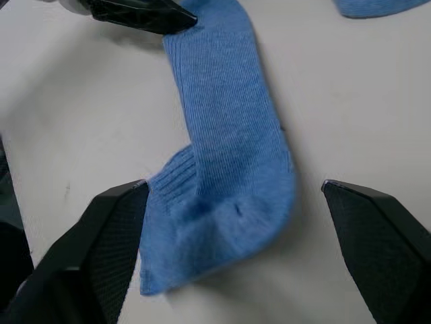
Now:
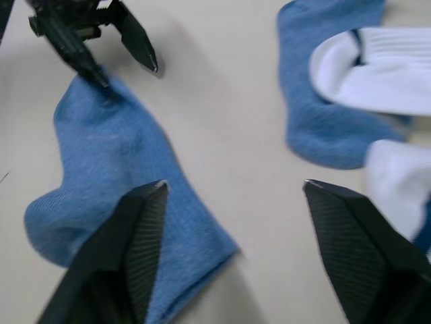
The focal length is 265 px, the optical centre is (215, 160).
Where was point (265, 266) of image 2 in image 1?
[403, 119]
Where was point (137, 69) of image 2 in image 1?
[141, 37]
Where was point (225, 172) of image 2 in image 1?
[297, 68]
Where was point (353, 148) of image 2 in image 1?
out of view
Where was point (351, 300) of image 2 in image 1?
on the gripper
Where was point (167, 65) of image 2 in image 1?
hidden
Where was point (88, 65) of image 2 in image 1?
moved
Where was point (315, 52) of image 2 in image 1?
out of view
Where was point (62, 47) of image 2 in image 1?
moved
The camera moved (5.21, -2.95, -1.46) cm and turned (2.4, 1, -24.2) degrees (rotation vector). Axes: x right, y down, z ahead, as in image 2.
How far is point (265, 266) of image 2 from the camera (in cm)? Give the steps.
In image 1: (403, 119)
Lens distortion: small
With the camera's turn undone = (403, 119) rotated by (-2.4, -1, 24.2) degrees = (394, 209)
Disparity in x = 394 - 265 = 129 px
Pixels from centre = 394 - 215 = 179 px
Depth = (focal length × move right - pixels from centre × move ahead) / disparity = (265 × 5.21 - 179 × (-1.46)) / 129 = (1380.65 - (-261.34)) / 129 = 1641.99 / 129 = 12.7 cm
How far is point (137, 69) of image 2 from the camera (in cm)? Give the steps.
In image 1: (141, 37)
Lens distortion: small
With the camera's turn undone = (141, 37) rotated by (-2.4, -1, 24.2) degrees = (191, 30)
Disparity in x = 191 - 137 = 54 px
Pixels from centre = 191 - 215 = -24 px
Depth = (focal length × move right - pixels from centre × move ahead) / disparity = (265 × 5.21 - (-24) × (-1.46)) / 54 = (1380.65 - 35.04) / 54 = 1345.61 / 54 = 24.9 cm
